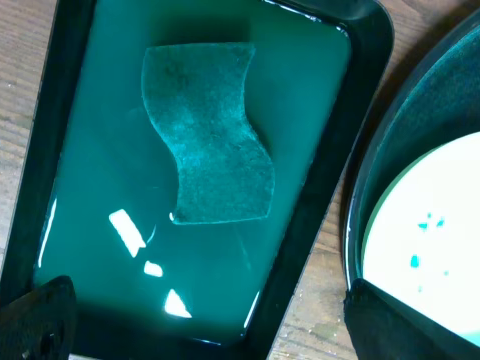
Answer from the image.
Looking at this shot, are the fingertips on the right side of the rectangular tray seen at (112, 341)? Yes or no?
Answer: yes
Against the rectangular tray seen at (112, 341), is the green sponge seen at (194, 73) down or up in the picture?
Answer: up
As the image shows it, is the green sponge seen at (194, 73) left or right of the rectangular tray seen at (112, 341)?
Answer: right
